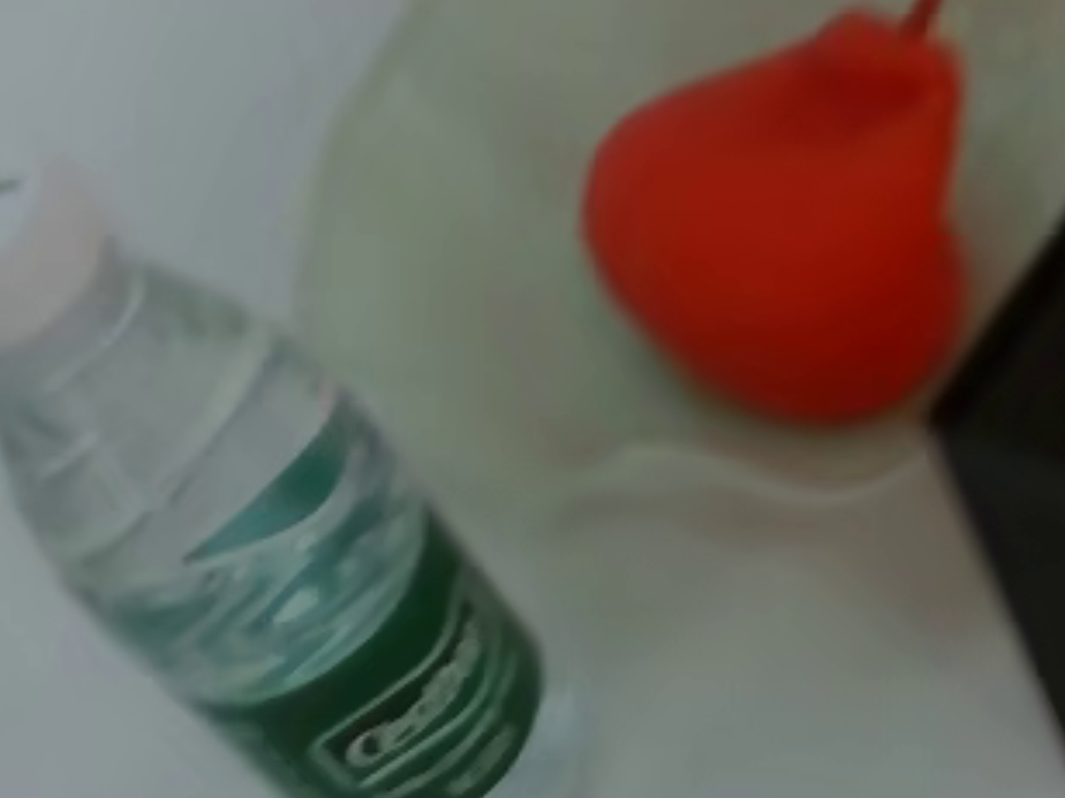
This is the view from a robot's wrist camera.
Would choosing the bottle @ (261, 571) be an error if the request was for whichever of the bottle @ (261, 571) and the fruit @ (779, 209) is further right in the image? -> yes
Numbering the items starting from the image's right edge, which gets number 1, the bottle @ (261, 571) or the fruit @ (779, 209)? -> the fruit
